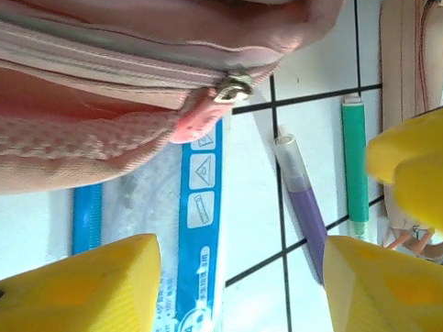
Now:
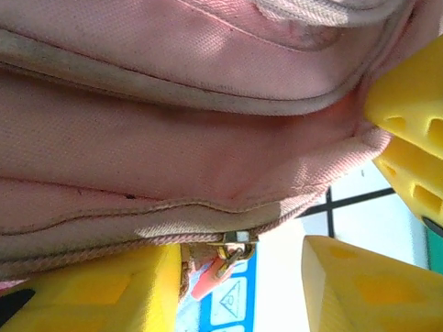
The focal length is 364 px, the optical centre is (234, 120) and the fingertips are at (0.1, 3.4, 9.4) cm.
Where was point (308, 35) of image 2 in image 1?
out of view
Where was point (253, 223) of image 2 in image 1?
[248, 64]
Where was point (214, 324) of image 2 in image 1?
[191, 188]
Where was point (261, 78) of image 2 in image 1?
out of view
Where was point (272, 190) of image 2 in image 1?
[256, 42]
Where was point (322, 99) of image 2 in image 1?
out of view
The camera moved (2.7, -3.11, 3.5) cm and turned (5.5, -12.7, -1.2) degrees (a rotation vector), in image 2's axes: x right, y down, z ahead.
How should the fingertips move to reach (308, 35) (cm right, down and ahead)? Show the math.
In image 1: out of view, so can't triangulate
Depth by eye ≈ 10.3 cm
Right of the camera = (x − centre x) × depth ÷ focal length = (308 − 234) × 10.3 ÷ 364 = 2.1 cm
Down from the camera = (y − centre y) × depth ÷ focal length = (35 − 120) × 10.3 ÷ 364 = -2.4 cm
From the fingertips = (right, down, depth) − fingertips = (2.1, -2.4, 10.3) − (0.1, 3.4, 9.4) = (2.0, -5.8, 0.9) cm
Would closing now pinch that exact spot? no
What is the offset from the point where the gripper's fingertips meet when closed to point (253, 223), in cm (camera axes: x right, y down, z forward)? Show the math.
In image 1: (248, 64)
Lens distortion: small
Without the rotation = (248, 64) rotated by (-5.5, 12.7, 1.2) degrees = (331, 99)
Parallax in y = 99 − 223 = -124 px
Pixels from centre = 99 − 120 = -21 px
Depth = (focal length × move down − pixels from centre × move ahead) ÷ parallax = (364 × (-3.11) − (-21) × 3.5) ÷ (-124) = (-1132.04 − (-73.5)) ÷ (-124) = -1058.54 ÷ (-124) = 8.5 cm
Right of the camera = (x − centre x) × depth ÷ focal length = (253 − 234) × 8.5 ÷ 364 = 0.4 cm
Down from the camera = (y − centre y) × depth ÷ focal length = (223 − 120) × 8.5 ÷ 364 = 2.4 cm
From the fingertips = (right, down, depth) − fingertips = (0.4, 2.4, 8.5) − (0.1, 3.4, 9.4) = (0.3, -1.0, -0.9) cm
Would closing now pinch that exact spot? maybe
